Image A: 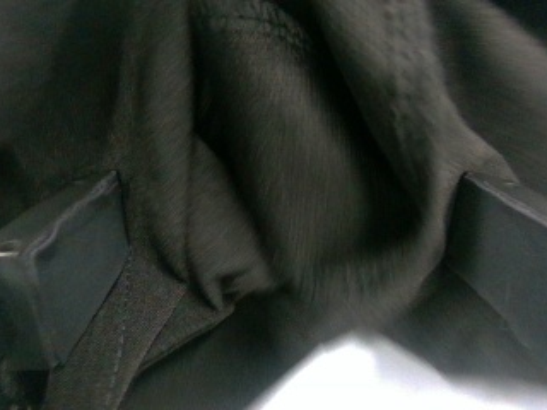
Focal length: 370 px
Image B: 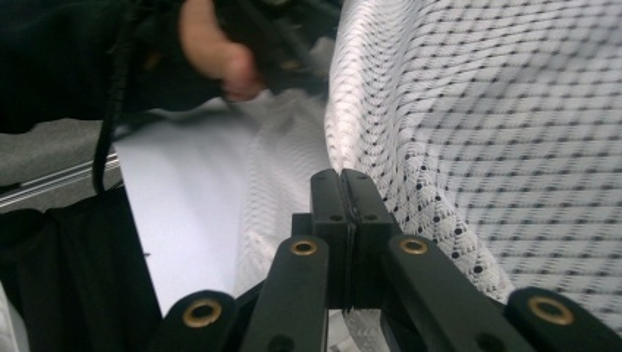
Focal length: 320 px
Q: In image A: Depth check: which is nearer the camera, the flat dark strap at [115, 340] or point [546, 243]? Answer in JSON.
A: {"answer": "point [546, 243]"}
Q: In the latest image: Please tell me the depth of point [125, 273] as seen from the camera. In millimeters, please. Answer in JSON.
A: {"answer_mm": 281}
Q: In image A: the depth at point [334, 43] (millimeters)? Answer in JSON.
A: {"answer_mm": 87}
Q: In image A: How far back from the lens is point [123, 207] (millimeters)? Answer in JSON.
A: {"answer_mm": 107}
